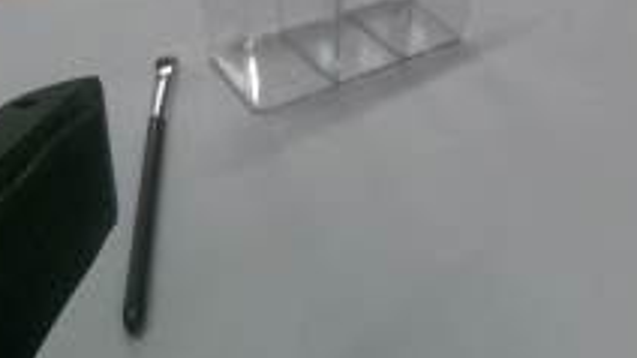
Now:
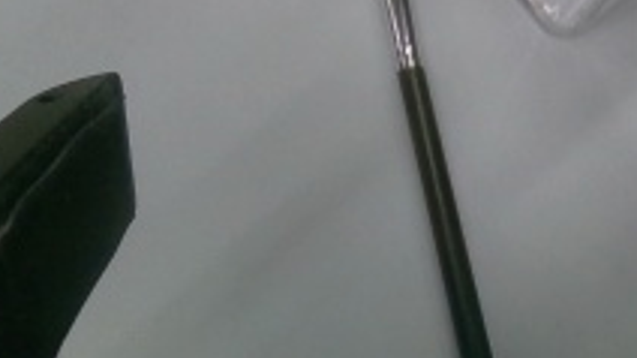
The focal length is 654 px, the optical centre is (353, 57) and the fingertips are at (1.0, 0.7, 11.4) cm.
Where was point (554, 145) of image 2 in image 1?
[236, 163]
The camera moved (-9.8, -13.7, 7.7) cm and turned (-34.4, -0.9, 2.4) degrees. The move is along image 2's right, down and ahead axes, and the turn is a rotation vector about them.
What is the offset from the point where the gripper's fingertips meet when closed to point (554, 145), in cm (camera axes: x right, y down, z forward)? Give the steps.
In image 1: (236, 163)
Lens distortion: small
Corrected for the turn = (236, 163) rotated by (34.4, 0.9, -2.4) degrees = (233, -245)
Disparity in y = -245 − 145 = -390 px
Pixels from centre = -245 − 57 = -302 px
Depth = (focal length × move down − pixels from centre × move ahead) ÷ disparity = (654 × (-13.7) − (-302) × 7.7) ÷ (-390) = (-8959.8 − (-2325.4)) ÷ (-390) = -6634.4 ÷ (-390) = 17.0 cm
Right of the camera = (x − centre x) × depth ÷ focal length = (554 − 353) × 17.0 ÷ 654 = 5.2 cm
Down from the camera = (y − centre y) × depth ÷ focal length = (145 − 57) × 17.0 ÷ 654 = 2.3 cm
Offset = (right, down, depth) − fingertips = (5.2, 2.3, 17.0) − (1.0, 0.7, 11.4) = (4.2, 1.6, 5.6) cm
Between the fingers? no
